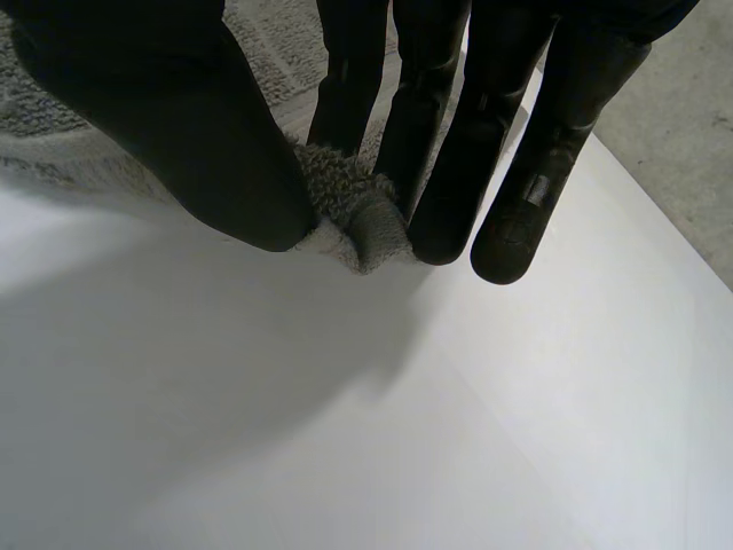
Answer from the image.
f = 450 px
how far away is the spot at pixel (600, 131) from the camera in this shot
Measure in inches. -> Close to 23.6 in.
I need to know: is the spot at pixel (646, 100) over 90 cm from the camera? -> nope
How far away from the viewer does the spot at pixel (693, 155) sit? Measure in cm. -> It's roughly 55.5 cm from the lens.
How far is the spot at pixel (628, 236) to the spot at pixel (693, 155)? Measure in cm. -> I get 19.2 cm.
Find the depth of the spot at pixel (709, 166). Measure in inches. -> Its depth is about 21.7 in.
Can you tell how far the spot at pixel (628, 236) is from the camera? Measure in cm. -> I'd say 46.9 cm.
